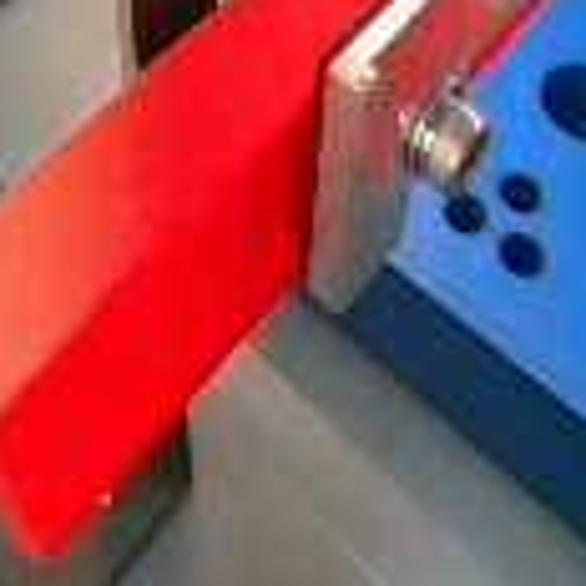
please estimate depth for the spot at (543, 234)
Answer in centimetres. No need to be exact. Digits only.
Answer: 33
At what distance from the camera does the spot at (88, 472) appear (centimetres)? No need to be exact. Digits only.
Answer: 11
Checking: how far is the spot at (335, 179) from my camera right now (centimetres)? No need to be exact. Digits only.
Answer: 12
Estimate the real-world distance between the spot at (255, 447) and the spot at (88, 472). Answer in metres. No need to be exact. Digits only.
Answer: 0.23
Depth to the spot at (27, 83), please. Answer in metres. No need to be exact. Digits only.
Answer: 0.44
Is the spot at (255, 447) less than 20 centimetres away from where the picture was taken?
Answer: No.
